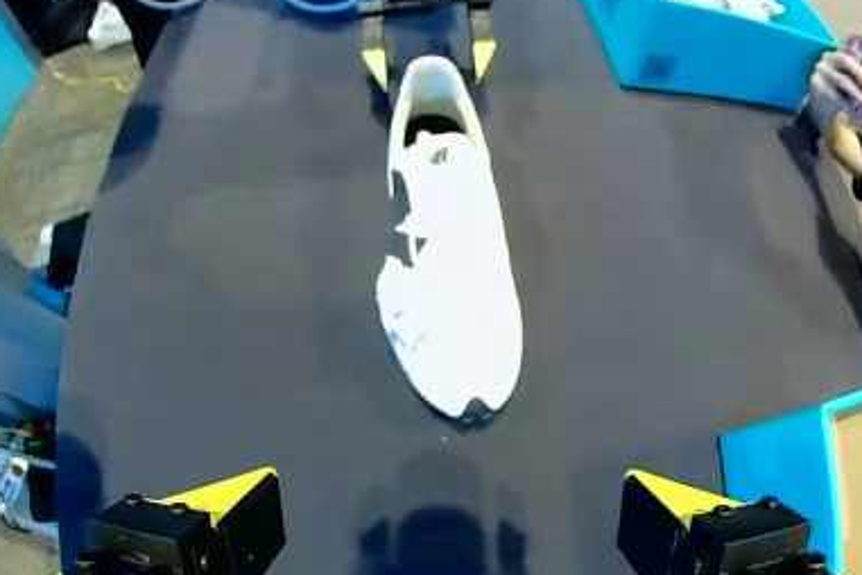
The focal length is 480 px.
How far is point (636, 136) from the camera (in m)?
0.484
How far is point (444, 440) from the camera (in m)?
0.370
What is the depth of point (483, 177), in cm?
34.6
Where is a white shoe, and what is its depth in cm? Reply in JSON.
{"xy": [449, 302], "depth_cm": 32.9}
